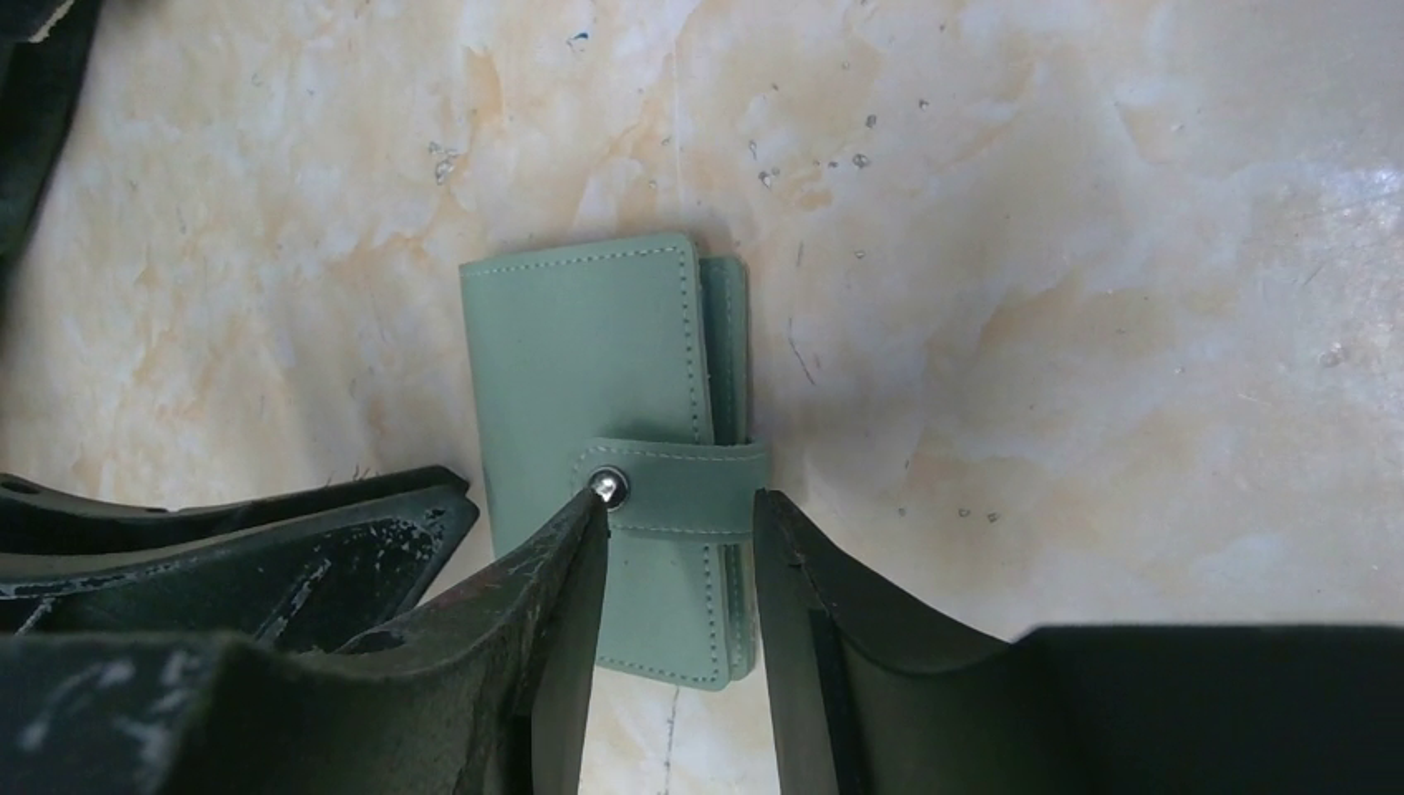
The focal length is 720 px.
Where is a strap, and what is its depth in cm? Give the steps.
Position in the image: (694, 481)
Endpoints: (668, 539), (671, 445)
Apparent span = sqrt((671 - 668)^2 + (539 - 445)^2) = 94 px
Real span: about 2.2 cm
Depth = focal length * real span / apparent span = 720 * 2.2 / 94 = 16.9 cm
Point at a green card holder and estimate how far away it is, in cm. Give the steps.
Position in the image: (601, 322)
Endpoints: (598, 244), (651, 676)
Apparent span = sqrt((651 - 598)^2 + (676 - 244)^2) = 435 px
Real span: about 10.5 cm
Depth = focal length * real span / apparent span = 720 * 10.5 / 435 = 17.4 cm
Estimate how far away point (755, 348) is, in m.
0.164
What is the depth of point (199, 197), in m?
0.273
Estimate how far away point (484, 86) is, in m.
0.190
